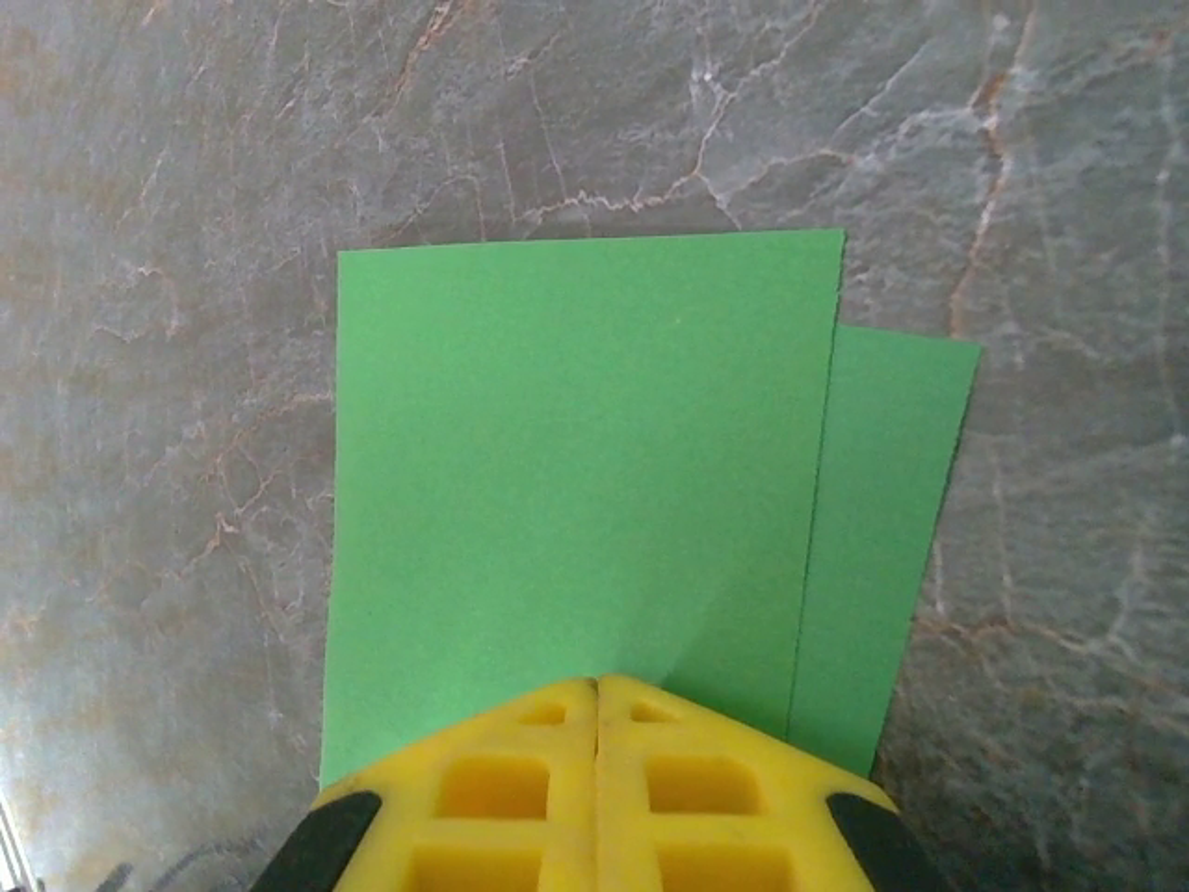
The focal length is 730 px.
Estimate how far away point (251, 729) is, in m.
0.179
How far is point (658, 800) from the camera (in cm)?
7.4
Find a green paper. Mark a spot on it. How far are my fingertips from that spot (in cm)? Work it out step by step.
Where the fingertips would meet: at (605, 713), depth ≈ 9.3 cm
Green paper: at (898, 385), depth ≈ 7.1 cm
Ahead = object depth - fingertip depth = 7.1 - 9.3 = -2.2 cm
Right of the fingertips ≈ 2.9 cm
Down from the fingertips ≈ -4.1 cm
Straight-line distance = √(ahead² + right² + down²) = √((-2.2)² + 2.9² + (-4.1)²) = 5.5 cm
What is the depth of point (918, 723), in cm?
7.0
